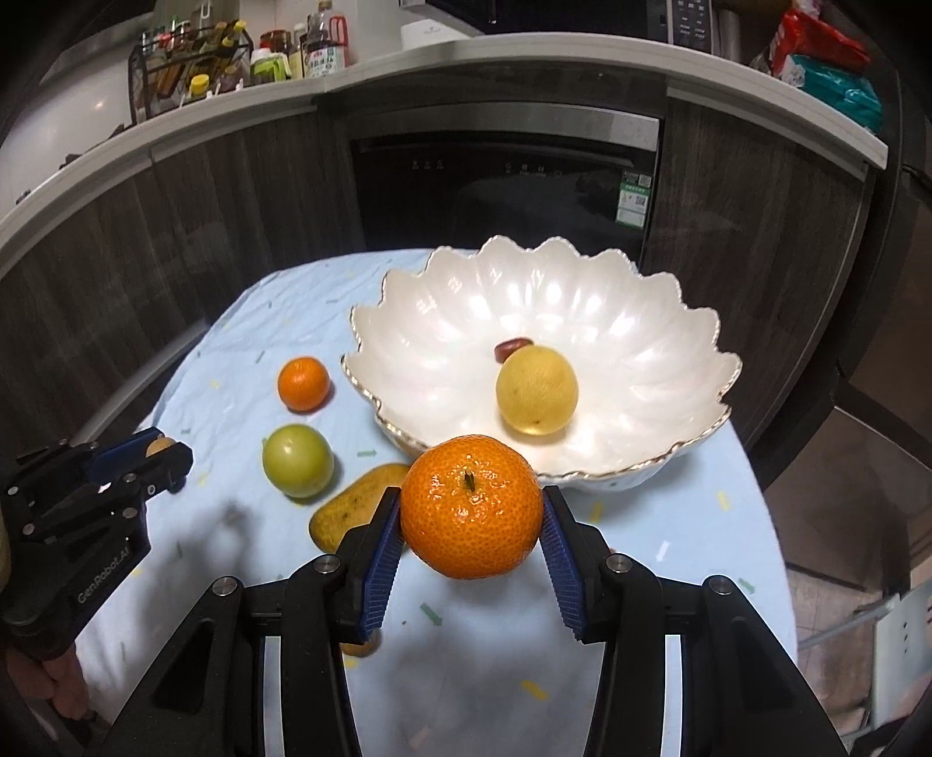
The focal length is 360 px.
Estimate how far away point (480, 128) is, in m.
0.450
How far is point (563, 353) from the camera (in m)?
0.306
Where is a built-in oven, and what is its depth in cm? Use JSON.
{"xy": [461, 174], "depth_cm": 53.0}
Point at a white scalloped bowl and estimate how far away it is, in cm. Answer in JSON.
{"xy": [645, 358], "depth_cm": 28.3}
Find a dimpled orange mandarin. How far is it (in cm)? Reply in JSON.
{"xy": [470, 495], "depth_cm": 9.6}
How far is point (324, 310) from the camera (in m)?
0.384
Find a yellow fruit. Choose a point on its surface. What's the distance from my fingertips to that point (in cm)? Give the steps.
Where the fingertips would meet: pixel (474, 500), depth ≈ 12.9 cm
Yellow fruit: pixel (535, 387), depth ≈ 20.8 cm
Ahead = object depth − fingertip depth = 20.8 − 12.9 = 7.9 cm
Right of the fingertips ≈ 3.6 cm
Down from the fingertips ≈ -4.5 cm
Straight-line distance = √(ahead² + right² + down²) = √(7.9² + 3.6² + (-4.5)²) = 9.8 cm
